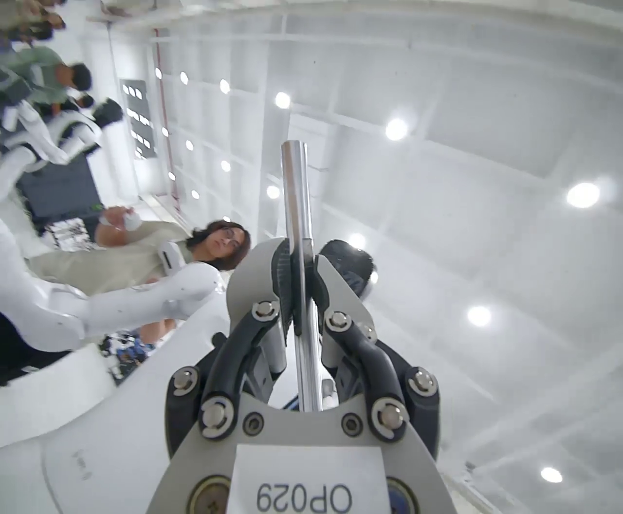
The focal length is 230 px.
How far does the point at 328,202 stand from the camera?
3.283 m

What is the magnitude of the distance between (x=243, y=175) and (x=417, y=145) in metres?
3.198

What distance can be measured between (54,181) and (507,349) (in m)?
6.264

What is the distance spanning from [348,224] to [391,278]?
902mm

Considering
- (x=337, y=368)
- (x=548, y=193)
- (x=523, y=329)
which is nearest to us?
(x=337, y=368)

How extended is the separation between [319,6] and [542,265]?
3.469 meters

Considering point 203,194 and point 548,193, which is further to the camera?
point 203,194

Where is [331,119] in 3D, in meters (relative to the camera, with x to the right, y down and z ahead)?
(0.359, -1.772, 2.841)

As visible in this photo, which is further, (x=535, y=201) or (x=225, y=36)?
(x=225, y=36)

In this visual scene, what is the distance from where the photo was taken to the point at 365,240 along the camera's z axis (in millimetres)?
3051

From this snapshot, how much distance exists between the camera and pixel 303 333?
12.5 cm

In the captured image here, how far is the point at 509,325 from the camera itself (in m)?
2.163

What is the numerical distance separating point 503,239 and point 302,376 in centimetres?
264.0

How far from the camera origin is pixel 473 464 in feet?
9.165

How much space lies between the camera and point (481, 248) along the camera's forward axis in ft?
7.126

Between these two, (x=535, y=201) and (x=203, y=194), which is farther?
(x=203, y=194)

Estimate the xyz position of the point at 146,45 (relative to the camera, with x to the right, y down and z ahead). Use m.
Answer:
(-3.337, -4.612, 4.541)

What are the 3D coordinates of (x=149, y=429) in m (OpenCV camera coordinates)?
(-0.214, 0.233, 0.308)

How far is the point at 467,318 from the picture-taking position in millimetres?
2427

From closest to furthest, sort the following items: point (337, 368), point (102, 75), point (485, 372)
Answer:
point (337, 368)
point (485, 372)
point (102, 75)

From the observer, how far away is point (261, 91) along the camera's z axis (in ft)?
11.235

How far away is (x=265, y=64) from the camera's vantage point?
10.636 feet

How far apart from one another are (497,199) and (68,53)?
7.063m
